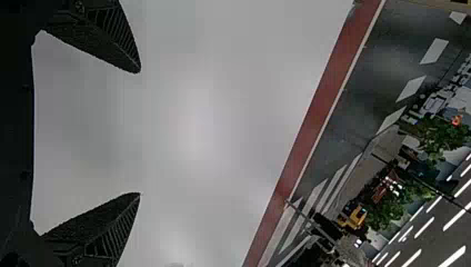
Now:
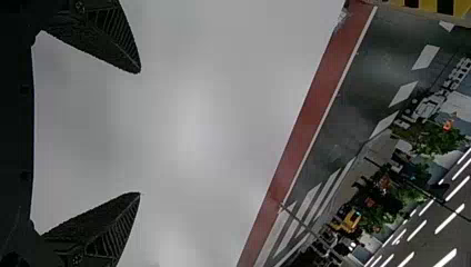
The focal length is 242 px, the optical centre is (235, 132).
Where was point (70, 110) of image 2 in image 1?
[70, 84]
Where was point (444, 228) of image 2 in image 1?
[453, 225]
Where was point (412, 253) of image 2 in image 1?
[419, 250]
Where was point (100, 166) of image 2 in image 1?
[104, 148]
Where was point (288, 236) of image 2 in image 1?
[293, 232]
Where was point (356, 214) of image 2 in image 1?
[362, 210]
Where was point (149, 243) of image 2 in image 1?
[156, 234]
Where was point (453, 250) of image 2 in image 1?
[462, 248]
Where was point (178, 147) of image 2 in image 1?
[186, 131]
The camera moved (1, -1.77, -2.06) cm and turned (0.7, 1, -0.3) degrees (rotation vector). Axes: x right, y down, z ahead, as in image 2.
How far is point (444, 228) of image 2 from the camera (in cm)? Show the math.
In image 1: (453, 225)
Lens distortion: small
With the camera's turn undone = (453, 225) rotated by (-0.7, -1, 0.3) degrees = (446, 228)
Parallax in x = 446 − 444 = 2 px, too small to triangulate
Depth by eye ≈ 606.5 cm
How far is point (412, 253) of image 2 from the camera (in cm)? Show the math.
In image 1: (419, 250)
Lens distortion: small
With the camera's turn undone = (419, 250) rotated by (-0.7, -1, 0.3) degrees = (413, 253)
Parallax in x = 413 − 412 = 1 px, too small to triangulate
Depth by eye ≈ 668.5 cm
